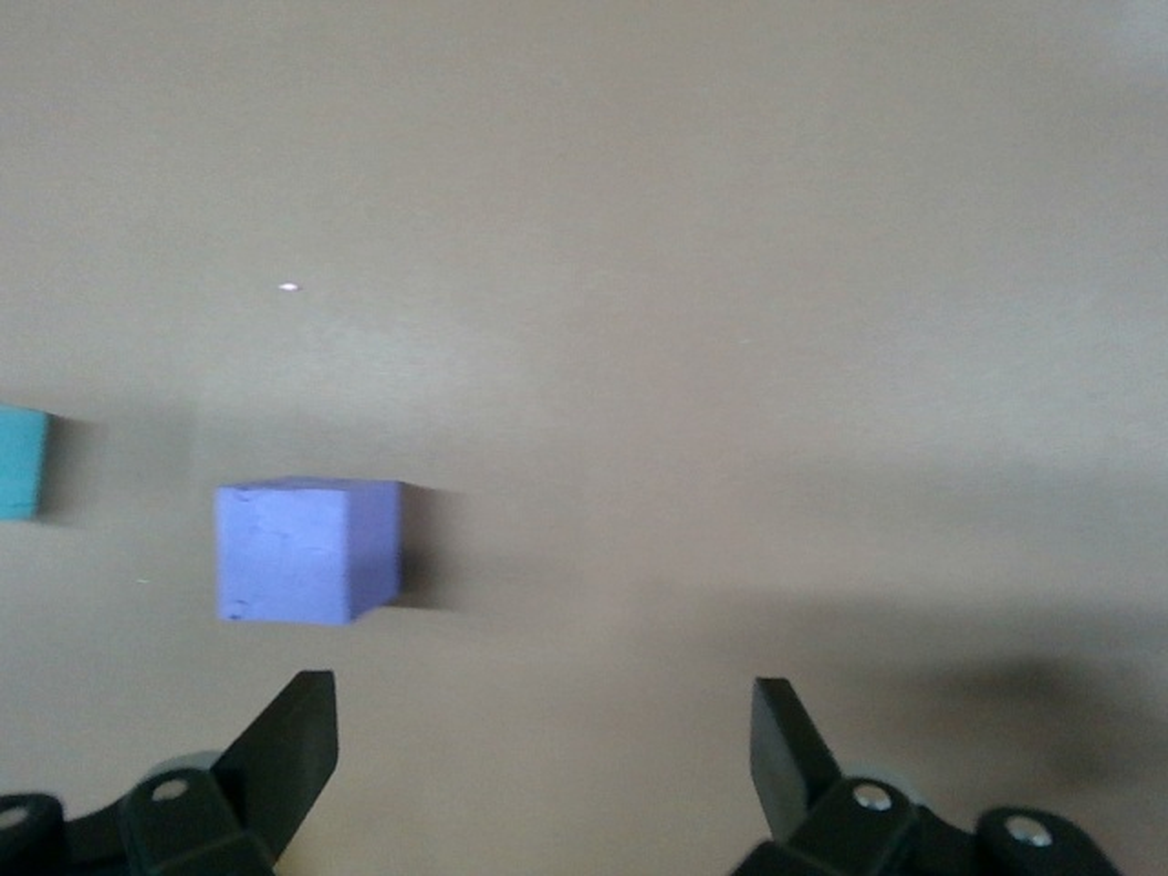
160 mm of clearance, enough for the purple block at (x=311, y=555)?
yep
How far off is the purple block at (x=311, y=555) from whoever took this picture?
12.2 in
